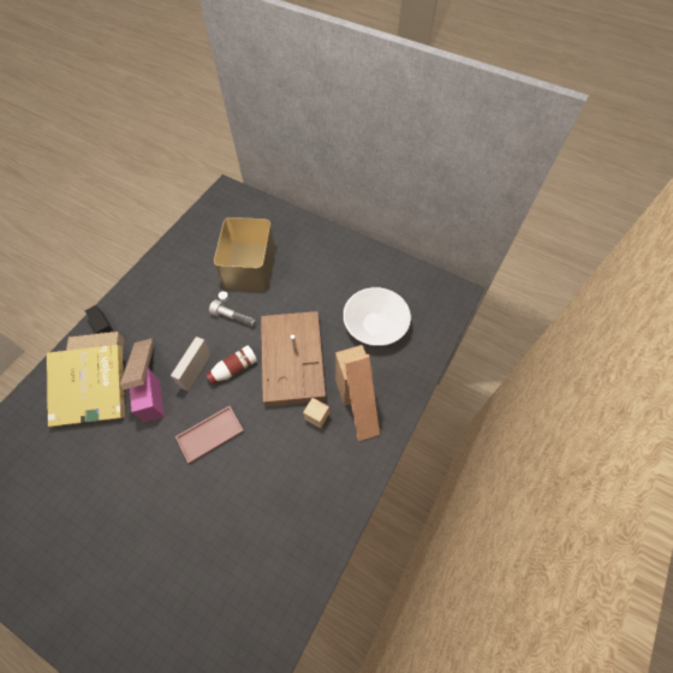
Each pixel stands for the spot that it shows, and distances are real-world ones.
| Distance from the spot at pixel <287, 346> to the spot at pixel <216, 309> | 8.1 inches |
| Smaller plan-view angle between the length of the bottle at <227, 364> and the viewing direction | 55° |
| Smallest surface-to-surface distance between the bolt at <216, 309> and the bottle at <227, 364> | 2.3 inches |
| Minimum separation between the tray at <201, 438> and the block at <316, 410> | 5.3 inches |
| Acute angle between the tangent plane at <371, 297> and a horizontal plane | 43° |
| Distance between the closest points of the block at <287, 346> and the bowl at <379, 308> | 2.4 inches |
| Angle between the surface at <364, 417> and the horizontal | 62° |
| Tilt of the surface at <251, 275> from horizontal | 90° |
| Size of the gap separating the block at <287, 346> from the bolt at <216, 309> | 0.6 inches |
